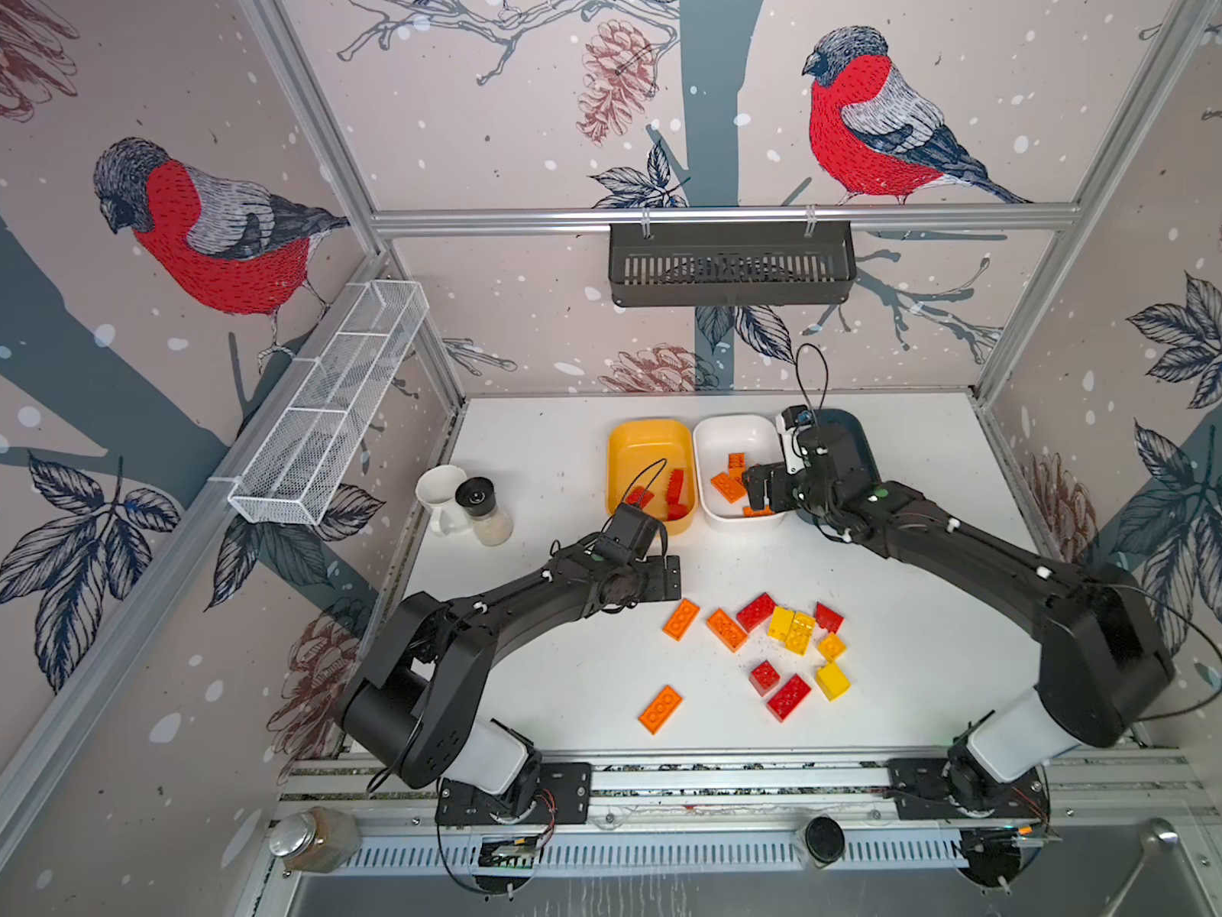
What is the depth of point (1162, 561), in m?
0.789
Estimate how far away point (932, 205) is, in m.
0.951
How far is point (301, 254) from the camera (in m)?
0.817
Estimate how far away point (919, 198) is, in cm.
94.9
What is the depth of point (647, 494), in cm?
103.8
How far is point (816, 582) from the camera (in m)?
0.947
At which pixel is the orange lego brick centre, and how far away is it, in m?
(720, 623), 0.898 m
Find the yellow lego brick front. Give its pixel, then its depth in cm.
(832, 682), 82.7 cm
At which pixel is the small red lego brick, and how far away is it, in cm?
(764, 678), 81.1 cm
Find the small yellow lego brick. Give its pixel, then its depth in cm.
(832, 647), 86.8 cm
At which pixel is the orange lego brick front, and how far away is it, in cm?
(661, 708), 81.4 cm
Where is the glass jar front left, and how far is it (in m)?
(321, 840), 0.646 m
